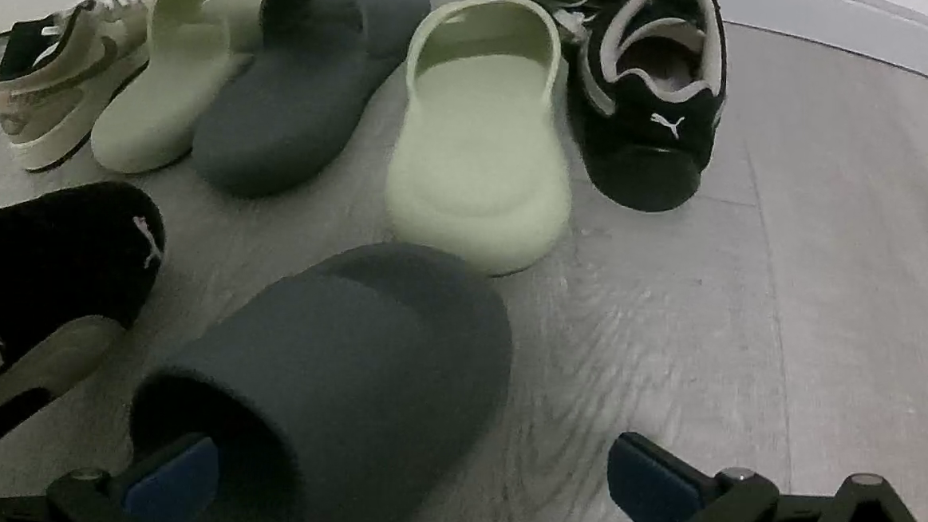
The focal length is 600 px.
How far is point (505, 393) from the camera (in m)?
0.248
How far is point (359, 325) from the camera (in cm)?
20.6
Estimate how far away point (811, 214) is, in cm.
29.0
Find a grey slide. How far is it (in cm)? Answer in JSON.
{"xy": [333, 380], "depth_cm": 18.6}
